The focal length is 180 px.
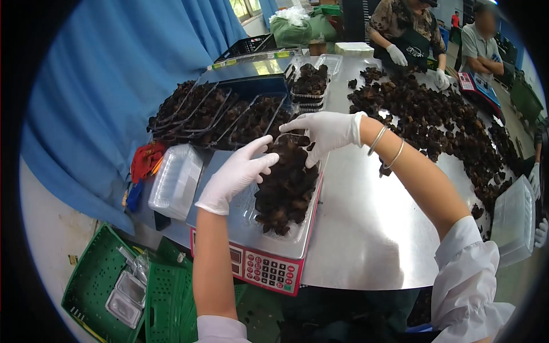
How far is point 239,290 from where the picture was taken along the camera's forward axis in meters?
1.00

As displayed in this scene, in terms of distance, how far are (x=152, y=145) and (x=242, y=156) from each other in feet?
2.54

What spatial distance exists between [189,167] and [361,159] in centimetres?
53.0

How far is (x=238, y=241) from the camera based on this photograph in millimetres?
350

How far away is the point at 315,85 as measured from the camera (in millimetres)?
575

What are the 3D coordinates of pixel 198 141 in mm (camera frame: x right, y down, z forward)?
(-357, -133, 638)

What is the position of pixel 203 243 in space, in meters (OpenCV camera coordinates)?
(-0.119, 0.098, 0.216)

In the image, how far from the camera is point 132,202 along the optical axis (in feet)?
1.95

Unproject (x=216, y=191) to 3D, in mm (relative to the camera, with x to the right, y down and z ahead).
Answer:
(-95, 23, 222)

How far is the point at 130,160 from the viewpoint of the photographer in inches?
26.57

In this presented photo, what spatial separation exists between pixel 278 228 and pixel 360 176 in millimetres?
282

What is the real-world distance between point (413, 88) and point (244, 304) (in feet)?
5.57

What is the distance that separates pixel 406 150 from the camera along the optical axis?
0.20 m

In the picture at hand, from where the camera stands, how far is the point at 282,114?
1.845 ft

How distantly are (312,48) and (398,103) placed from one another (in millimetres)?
1827

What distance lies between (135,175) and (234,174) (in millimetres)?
818

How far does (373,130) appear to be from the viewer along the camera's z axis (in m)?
0.22

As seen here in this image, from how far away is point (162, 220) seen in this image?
512 millimetres
